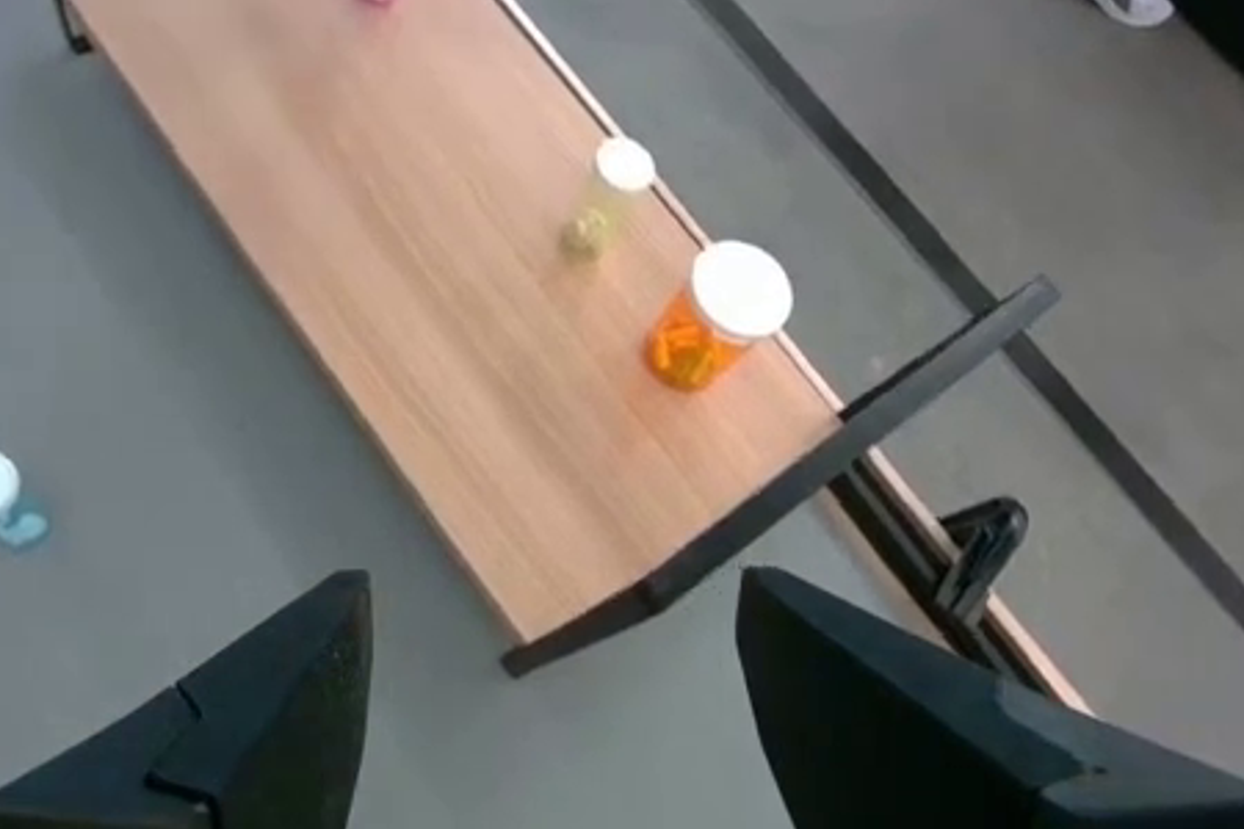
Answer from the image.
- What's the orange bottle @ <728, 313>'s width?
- ~3.6 centimeters
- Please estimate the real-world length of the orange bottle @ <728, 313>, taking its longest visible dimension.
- ~7.5 centimeters
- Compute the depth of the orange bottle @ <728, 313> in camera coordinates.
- ~36.6 centimeters
